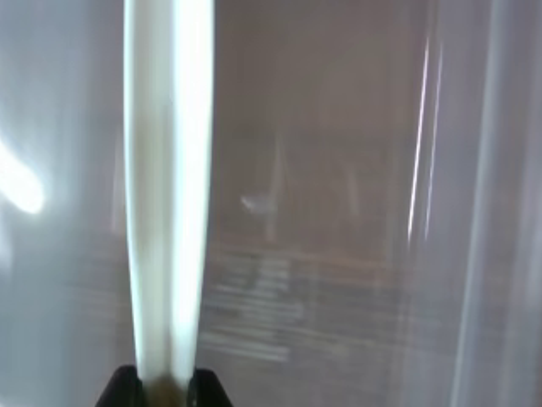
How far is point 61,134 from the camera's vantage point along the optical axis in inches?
9.03

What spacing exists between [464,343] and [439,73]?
99 millimetres

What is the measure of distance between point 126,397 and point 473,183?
0.561 ft

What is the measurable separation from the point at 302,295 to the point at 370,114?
7.4 cm

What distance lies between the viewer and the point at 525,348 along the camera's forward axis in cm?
21.6

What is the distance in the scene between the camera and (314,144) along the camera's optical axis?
0.722 ft

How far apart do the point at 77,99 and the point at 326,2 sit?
11.0 centimetres

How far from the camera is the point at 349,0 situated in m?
0.22

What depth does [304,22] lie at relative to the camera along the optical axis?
22.0 centimetres

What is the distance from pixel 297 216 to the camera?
0.725ft

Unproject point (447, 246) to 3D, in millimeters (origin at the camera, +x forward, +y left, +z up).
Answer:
(218, -63, -16)

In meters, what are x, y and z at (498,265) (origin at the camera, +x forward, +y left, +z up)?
(0.217, -0.080, -0.022)

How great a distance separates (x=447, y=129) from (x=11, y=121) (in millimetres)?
181

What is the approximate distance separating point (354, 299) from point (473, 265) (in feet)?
0.14

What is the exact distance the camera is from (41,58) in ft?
0.75

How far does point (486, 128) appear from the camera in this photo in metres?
0.22

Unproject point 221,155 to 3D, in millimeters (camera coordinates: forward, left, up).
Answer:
(223, 21, 20)

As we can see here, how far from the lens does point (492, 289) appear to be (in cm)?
21.7
